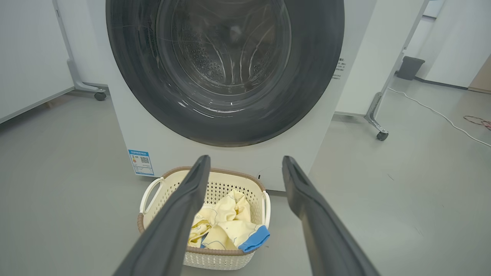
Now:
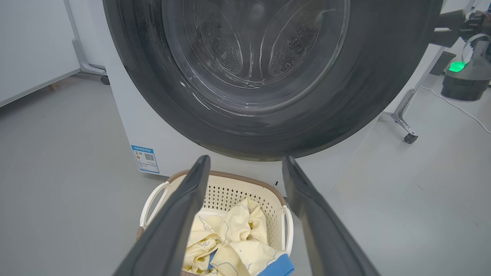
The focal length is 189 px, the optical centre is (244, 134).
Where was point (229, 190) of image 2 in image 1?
[217, 184]
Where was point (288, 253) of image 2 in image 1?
[266, 225]
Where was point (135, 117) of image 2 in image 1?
[133, 123]
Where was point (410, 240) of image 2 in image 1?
[381, 222]
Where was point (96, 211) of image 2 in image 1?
[97, 211]
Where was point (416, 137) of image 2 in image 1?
[386, 134]
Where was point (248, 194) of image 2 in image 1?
[234, 187]
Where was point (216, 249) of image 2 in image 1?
[207, 232]
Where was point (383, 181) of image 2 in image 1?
[357, 173]
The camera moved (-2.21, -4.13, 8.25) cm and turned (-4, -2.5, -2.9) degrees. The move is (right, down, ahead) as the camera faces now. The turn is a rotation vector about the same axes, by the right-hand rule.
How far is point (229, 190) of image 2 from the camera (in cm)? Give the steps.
Match in image 1: (217, 184)
Lens distortion: small
With the camera's turn undone = (217, 184) rotated by (4, 2.5, 2.9) degrees = (224, 169)
Shift in y = 169 − 190 = -21 px
Pixels from centre = 169 − 134 = 35 px
Depth = (focal length × move down − pixels from centre × move ahead) / shift = (189 × (-4.13) − 35 × 8.25) / (-21) = (-780.57 − 288.75) / (-21) = -1069.32 / (-21) = 50.9 cm
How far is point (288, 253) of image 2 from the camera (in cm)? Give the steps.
Match in image 1: (266, 225)
Lens distortion: small
With the camera's turn undone = (266, 225) rotated by (4, 2.5, 2.9) degrees = (269, 211)
Shift in y = 211 − 253 = -42 px
Pixels from centre = 211 − 134 = 77 px
Depth = (focal length × move down − pixels from centre × move ahead) / shift = (189 × (-4.13) − 77 × 8.25) / (-42) = (-780.57 − 635.25) / (-42) = -1415.82 / (-42) = 33.7 cm
